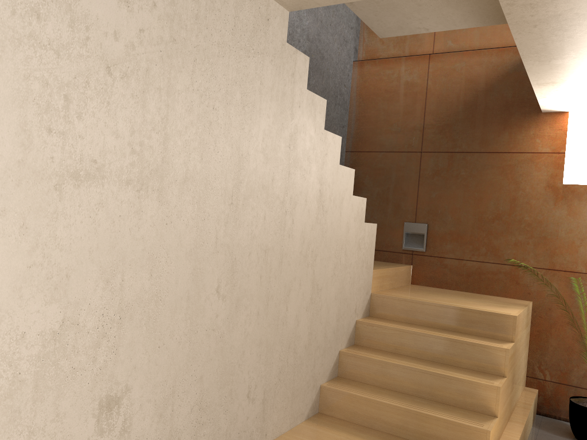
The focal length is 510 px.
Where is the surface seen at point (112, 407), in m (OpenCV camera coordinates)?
(-0.66, 0.68, 1.85)

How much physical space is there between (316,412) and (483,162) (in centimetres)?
265

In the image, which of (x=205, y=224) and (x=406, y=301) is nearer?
(x=205, y=224)

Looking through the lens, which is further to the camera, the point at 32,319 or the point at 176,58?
the point at 176,58

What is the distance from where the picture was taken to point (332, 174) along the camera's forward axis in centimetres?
323

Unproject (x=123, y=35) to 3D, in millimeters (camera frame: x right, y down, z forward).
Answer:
(-591, -641, 1769)

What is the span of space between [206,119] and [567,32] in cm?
192

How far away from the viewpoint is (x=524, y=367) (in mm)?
4125

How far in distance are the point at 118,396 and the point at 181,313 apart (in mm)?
406

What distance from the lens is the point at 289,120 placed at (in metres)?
2.74

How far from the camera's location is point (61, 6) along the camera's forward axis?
61.5 inches

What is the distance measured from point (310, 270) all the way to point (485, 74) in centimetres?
271

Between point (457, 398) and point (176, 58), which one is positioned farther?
point (457, 398)

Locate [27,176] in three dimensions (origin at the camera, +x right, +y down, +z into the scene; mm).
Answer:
(-789, -130, 1510)

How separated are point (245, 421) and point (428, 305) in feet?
5.65

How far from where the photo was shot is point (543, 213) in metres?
4.26

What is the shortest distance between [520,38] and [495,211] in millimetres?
2014

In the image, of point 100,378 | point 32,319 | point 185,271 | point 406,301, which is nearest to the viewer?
point 32,319

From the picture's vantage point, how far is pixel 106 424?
6.01 ft

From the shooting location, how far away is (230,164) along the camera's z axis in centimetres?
233

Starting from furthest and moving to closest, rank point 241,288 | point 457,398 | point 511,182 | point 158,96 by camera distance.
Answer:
point 511,182, point 457,398, point 241,288, point 158,96

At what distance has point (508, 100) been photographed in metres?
4.44

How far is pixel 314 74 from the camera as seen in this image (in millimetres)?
4551
